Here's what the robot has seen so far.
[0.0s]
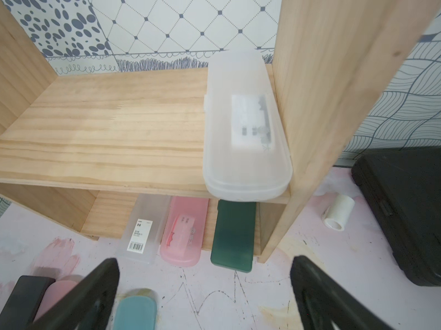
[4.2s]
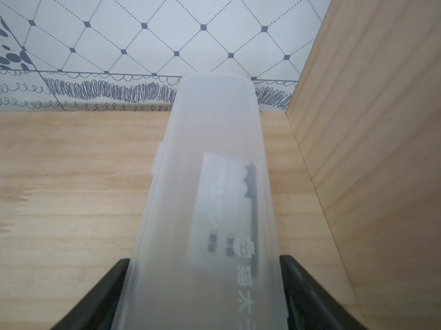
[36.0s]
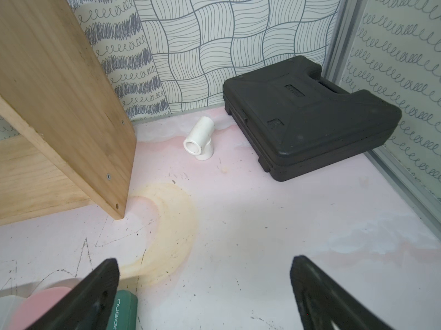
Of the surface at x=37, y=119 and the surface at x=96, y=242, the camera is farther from the surface at x=96, y=242.
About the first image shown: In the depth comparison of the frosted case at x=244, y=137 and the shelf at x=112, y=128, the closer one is the frosted case.
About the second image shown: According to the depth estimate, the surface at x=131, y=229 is 4.5 inches from the camera.
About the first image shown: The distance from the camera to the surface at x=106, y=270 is 3.3 inches.
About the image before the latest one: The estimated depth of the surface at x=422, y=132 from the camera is 3.0 inches.
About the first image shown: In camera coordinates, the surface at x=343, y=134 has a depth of 4.0 inches.
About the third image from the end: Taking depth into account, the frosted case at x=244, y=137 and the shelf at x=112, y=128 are 6.5 inches apart.
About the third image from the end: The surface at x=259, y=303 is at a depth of 14.0 inches.
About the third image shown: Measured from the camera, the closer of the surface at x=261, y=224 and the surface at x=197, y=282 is the surface at x=197, y=282.
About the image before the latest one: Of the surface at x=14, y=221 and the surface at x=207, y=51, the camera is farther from the surface at x=207, y=51.
